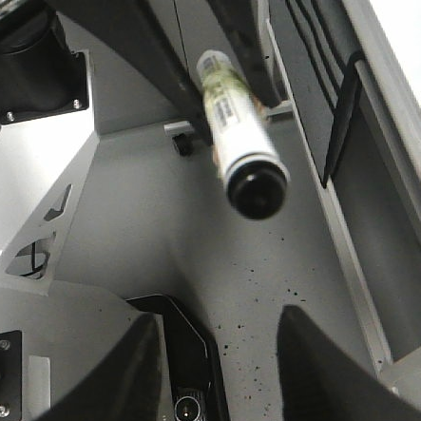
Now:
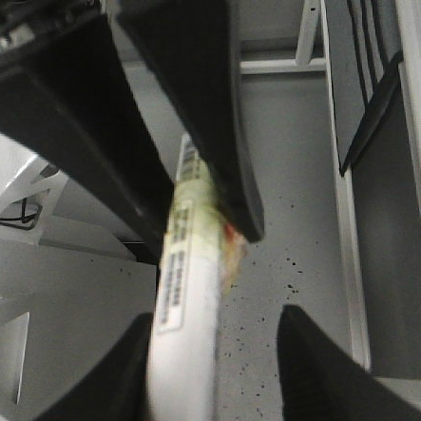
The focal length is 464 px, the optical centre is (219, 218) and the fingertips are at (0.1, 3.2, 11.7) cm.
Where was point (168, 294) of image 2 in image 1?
[222, 115]
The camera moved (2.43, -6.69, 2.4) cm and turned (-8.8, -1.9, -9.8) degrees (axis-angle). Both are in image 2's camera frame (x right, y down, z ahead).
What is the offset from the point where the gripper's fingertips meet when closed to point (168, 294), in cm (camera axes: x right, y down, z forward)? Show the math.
Match in image 1: (222, 115)
Lens distortion: small
Without the rotation = (222, 115) rotated by (8.8, 1.9, 9.8) degrees = (263, 41)
Parallax in y = 41 - 294 = -253 px
Pixels from centre = 41 - 218 = -177 px
Depth = (focal length × move down - pixels from centre × move ahead) / parallax = (464 × (-6.69) - (-177) × 2.4) / (-253) = (-3104.16 - (-424.8)) / (-253) = -2679.36 / (-253) = 10.6 cm
Right of the camera = (x - centre x) × depth / focal length = (168 - 219) × 10.6 / 464 = -1.2 cm
Down from the camera = (y - centre y) × depth / focal length = (294 - 218) × 10.6 / 464 = 1.7 cm
From the fingertips = (right, down, depth) - fingertips = (-1.2, 1.7, 10.6) - (0.1, 3.2, 11.7) = (-1.3, -1.5, -1.1) cm
Would closing now pinch that exact spot? maybe
